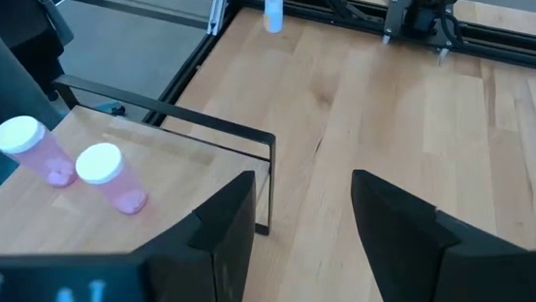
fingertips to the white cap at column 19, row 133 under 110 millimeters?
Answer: no
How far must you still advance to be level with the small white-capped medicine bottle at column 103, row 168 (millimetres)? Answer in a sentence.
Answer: The small white-capped medicine bottle at column 103, row 168 lies ahead of the gripper tips, along the gripper axis, by 77 millimeters.
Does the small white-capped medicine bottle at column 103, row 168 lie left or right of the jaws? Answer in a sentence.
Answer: Relative to the end effector, the small white-capped medicine bottle at column 103, row 168 falls on the left.
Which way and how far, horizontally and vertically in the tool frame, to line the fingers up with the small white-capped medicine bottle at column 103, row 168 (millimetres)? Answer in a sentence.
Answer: To line the gripper up with the small white-capped medicine bottle at column 103, row 168 in its own frame, it should move 120 millimeters to the left and 35 millimeters down.
